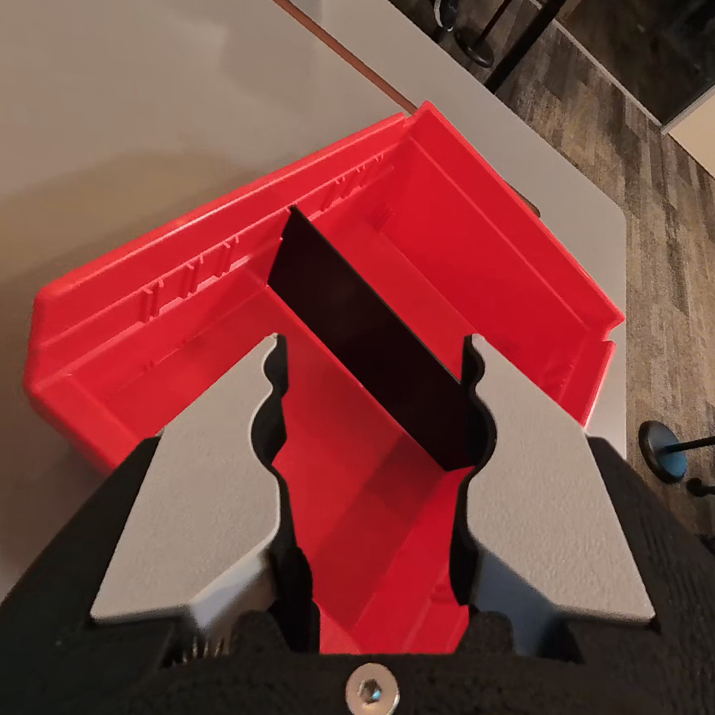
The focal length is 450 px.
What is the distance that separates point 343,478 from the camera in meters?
0.281

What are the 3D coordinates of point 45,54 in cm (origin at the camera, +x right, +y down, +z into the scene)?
(-20.4, -19.9, 32.1)

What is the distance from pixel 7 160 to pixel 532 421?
326mm

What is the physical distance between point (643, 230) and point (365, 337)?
280.0 cm

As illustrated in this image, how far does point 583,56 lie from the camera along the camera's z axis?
324.0cm

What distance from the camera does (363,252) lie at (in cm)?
37.3

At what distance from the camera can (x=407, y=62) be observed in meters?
0.545

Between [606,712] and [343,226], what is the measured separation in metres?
0.342

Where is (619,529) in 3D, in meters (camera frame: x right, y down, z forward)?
(0.042, 0.028, 0.070)

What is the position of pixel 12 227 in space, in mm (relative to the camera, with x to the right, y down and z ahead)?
(-188, -70, 262)

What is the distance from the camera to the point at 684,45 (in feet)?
10.139

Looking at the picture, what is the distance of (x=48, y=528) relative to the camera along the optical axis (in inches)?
8.29

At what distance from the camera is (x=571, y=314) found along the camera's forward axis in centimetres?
34.0

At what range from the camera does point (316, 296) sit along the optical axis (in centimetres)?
29.0

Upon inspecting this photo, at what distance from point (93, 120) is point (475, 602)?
0.367 meters

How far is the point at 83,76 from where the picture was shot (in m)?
0.327

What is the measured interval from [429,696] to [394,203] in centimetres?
36.1
